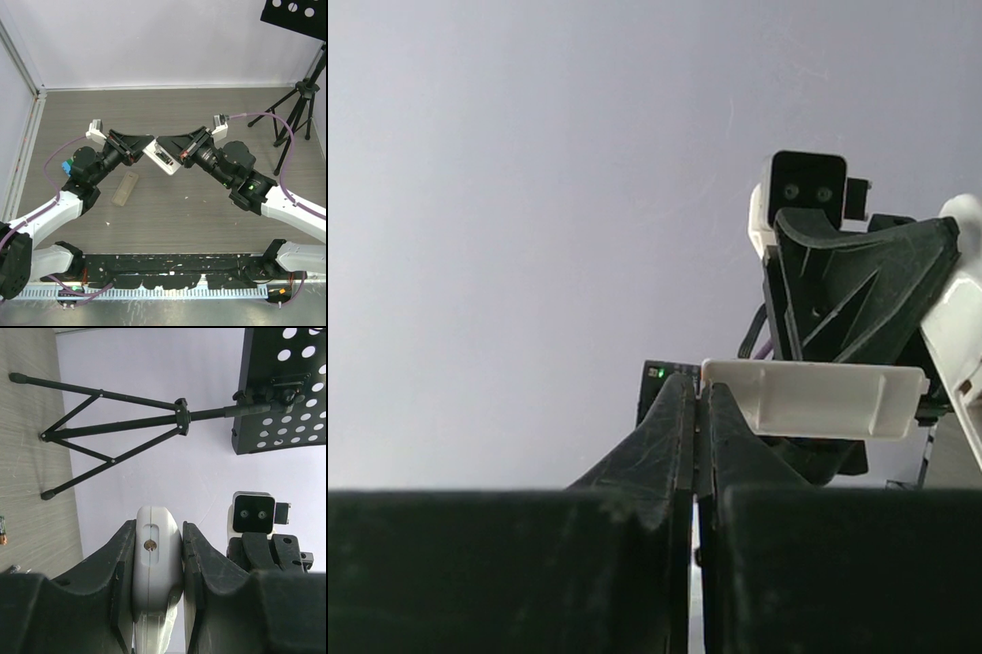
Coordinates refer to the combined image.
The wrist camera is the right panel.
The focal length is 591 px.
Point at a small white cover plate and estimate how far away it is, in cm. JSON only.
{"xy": [812, 398], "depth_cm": 14.3}
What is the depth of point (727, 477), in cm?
8.6
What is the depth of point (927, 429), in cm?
72.7
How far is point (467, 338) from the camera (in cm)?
70.5
